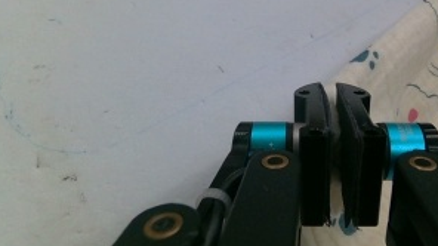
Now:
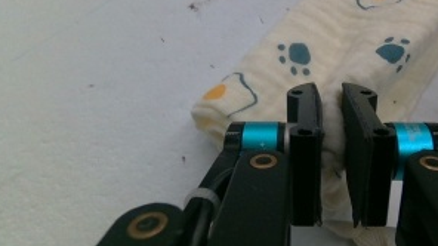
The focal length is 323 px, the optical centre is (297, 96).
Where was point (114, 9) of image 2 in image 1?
[239, 93]
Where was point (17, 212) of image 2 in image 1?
out of view
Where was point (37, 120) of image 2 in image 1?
hidden
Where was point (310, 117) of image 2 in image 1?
on the gripper
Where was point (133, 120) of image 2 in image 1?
hidden
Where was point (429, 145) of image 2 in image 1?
on the gripper
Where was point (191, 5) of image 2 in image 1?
hidden
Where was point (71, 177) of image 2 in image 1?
out of view
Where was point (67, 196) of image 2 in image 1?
out of view
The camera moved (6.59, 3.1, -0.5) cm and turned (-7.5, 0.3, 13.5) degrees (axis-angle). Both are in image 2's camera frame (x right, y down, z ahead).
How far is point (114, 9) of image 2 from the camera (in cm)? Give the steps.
Same point in image 1: (239, 93)
Lens distortion: small
With the camera's turn undone = (239, 93) rotated by (7.5, -0.3, -13.5) degrees = (233, 65)
Shift in x = 233 - 114 = 119 px
Pixels from centre = 233 - 297 = -64 px
Depth = (focal length * move right - pixels from centre * move ahead) / shift = (323 * 6.59 - (-64) * (-0.5)) / 119 = (2128.57 - 32) / 119 = 2096.57 / 119 = 17.6 cm
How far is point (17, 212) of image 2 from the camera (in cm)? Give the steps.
Same point in image 1: out of view, so can't triangulate
Depth ~ 11.6 cm
